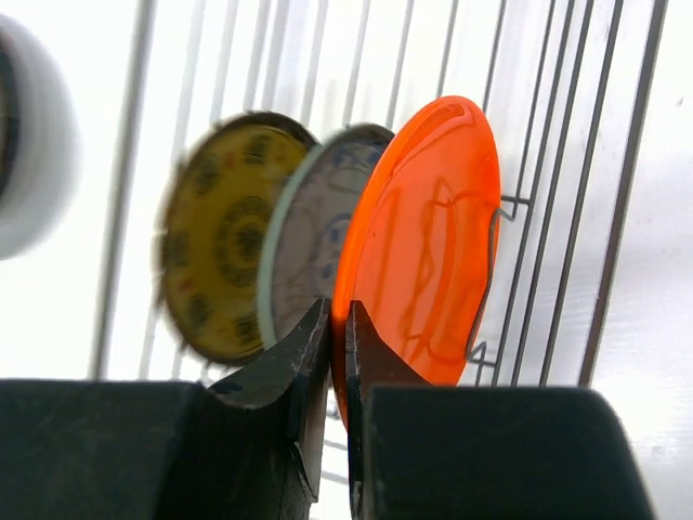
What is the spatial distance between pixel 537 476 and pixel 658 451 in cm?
33.2

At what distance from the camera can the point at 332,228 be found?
237mm

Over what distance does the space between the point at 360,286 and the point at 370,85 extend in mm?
203

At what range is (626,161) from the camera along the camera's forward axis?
279 mm

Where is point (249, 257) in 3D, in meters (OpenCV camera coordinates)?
(-0.065, 0.000, 0.261)

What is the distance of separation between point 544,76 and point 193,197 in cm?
24.0

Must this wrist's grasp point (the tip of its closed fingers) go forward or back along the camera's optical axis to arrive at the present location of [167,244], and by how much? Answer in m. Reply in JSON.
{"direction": "forward", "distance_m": 0.061}

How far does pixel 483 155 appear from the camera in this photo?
21.0 centimetres

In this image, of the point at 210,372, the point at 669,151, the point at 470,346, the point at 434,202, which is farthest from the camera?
the point at 210,372

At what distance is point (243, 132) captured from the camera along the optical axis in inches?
8.95

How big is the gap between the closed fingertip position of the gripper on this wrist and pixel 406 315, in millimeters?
55

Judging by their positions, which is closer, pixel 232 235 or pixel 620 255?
pixel 232 235

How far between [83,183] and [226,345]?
230 millimetres

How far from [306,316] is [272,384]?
4.7 centimetres

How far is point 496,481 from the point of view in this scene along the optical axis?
0.03 metres

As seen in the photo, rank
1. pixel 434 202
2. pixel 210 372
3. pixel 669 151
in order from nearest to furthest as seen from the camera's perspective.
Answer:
pixel 434 202 < pixel 669 151 < pixel 210 372

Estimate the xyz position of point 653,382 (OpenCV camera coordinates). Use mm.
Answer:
(197, 83, 278)

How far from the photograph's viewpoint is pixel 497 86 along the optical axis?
291mm

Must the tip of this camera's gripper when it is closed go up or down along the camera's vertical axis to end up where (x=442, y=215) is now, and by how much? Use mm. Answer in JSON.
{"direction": "up", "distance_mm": 39}

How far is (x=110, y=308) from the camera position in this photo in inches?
14.31

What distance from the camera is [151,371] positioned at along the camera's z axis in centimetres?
35.7

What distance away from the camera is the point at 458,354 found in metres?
0.23

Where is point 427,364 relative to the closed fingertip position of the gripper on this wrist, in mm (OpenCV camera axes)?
(41, 34, 59)

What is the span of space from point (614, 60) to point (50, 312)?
0.49 m

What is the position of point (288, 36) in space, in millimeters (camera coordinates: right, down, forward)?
(-52, -169, 324)

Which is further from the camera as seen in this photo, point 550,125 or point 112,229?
point 112,229
